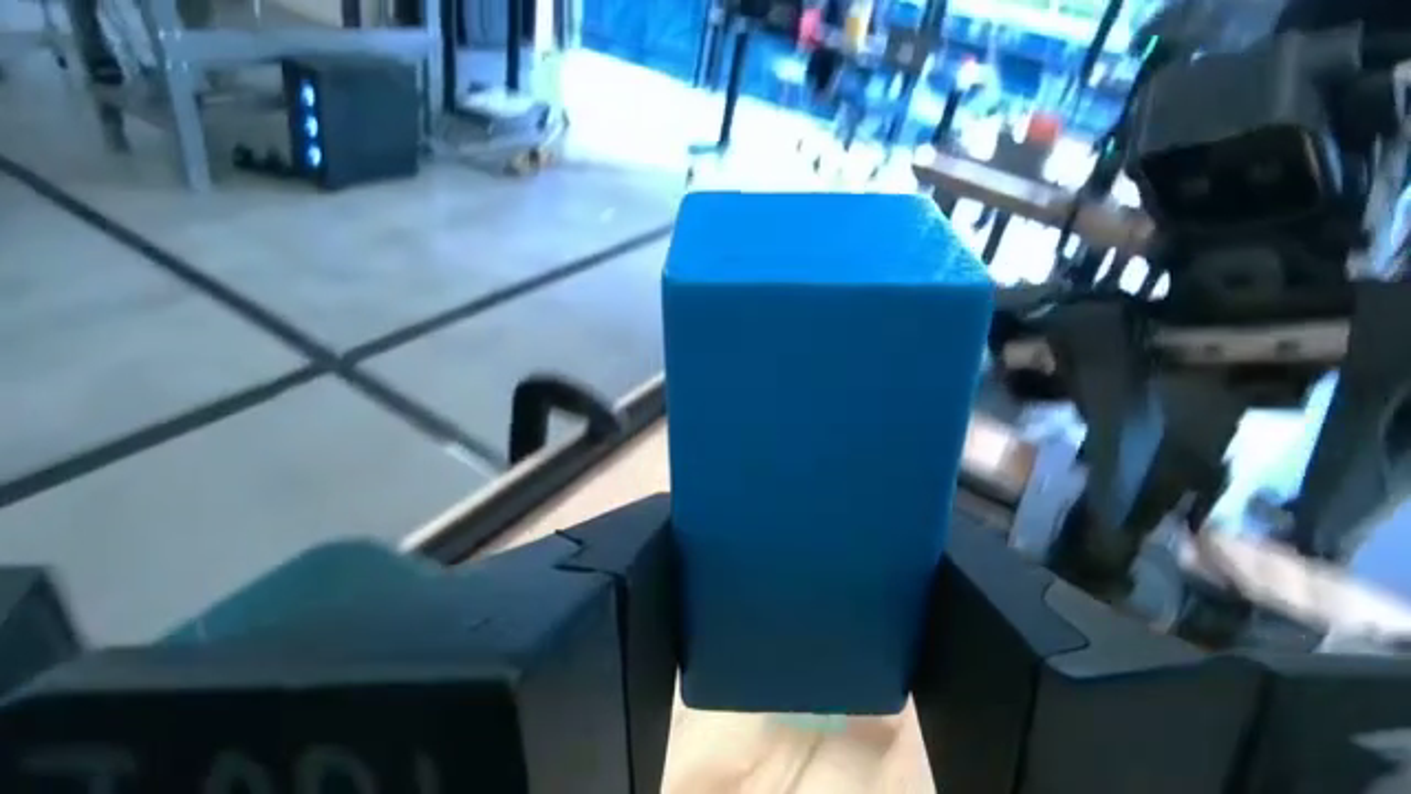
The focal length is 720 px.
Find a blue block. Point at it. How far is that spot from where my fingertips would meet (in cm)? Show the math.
Where the fingertips would meet: at (778, 529), depth ~ 11.0 cm
Blue block: at (825, 285), depth ~ 6.7 cm
Ahead = object depth - fingertip depth = 6.7 - 11.0 = -4.3 cm
Right of the fingertips ~ 0.1 cm
Down from the fingertips ~ -3.0 cm
Distance = sqrt(ahead**2 + right**2 + down**2) = sqrt((-4.3)**2 + 0.1**2 + (-3.0)**2) = 5.2 cm
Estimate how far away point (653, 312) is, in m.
2.677
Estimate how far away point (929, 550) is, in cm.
8.3
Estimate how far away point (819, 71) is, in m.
4.112
